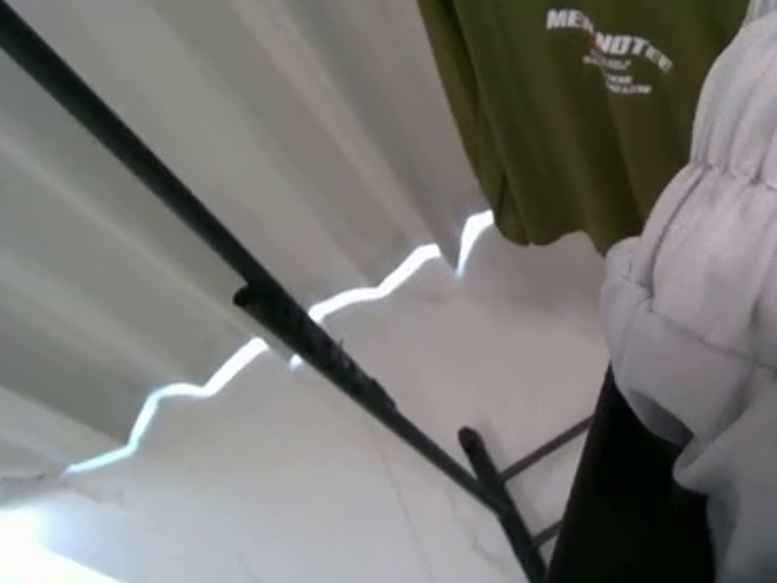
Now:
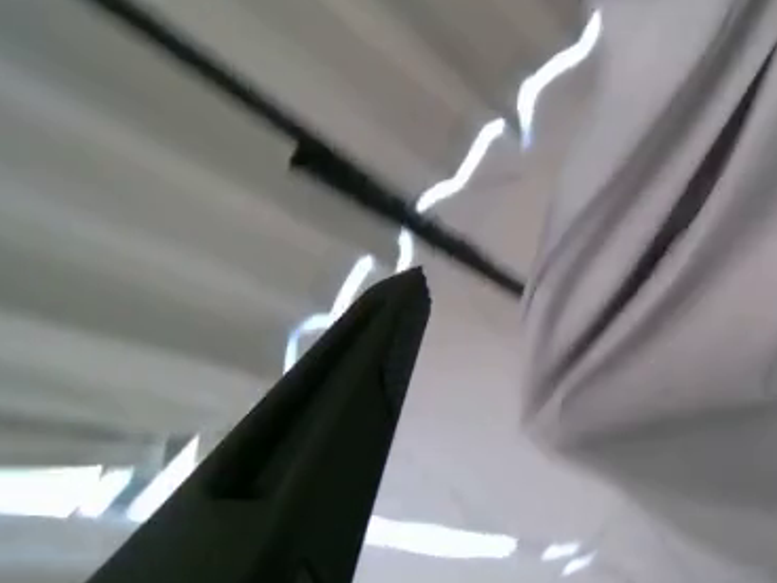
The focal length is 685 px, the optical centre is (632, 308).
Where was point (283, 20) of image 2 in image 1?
[258, 109]
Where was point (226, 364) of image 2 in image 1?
[61, 409]
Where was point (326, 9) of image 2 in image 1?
[302, 110]
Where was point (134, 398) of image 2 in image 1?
out of view
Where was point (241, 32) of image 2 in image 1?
[212, 110]
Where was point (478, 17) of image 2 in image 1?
[443, 150]
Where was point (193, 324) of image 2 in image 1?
[47, 363]
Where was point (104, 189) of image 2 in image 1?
[7, 213]
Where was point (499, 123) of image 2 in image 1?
[433, 244]
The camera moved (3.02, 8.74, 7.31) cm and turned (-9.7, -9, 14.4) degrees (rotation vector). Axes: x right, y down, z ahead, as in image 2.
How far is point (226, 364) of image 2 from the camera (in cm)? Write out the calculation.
Match in image 1: (61, 409)
Lens distortion: too large to triangulate
Estimated depth: about 144.5 cm
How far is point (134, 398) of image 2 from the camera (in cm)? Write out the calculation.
Match in image 1: out of view, so can't triangulate
Estimated depth: about 138.9 cm
